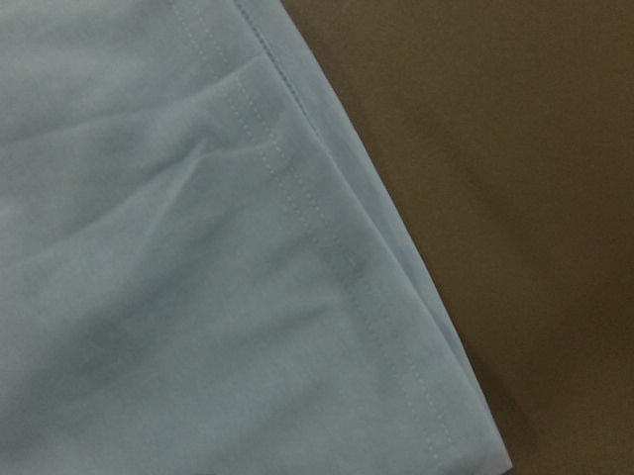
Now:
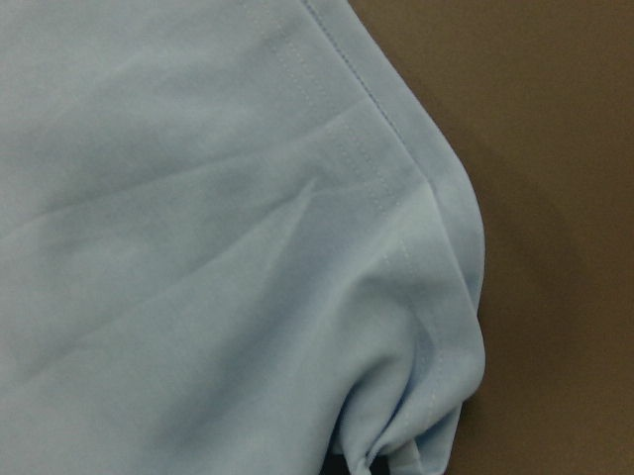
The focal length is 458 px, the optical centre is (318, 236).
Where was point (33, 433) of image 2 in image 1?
out of view
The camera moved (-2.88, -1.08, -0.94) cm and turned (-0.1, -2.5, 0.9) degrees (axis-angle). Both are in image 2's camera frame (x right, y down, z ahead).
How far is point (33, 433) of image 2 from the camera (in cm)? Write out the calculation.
Match in image 1: out of view, so can't triangulate
Depth by eye ~ 17.1 cm
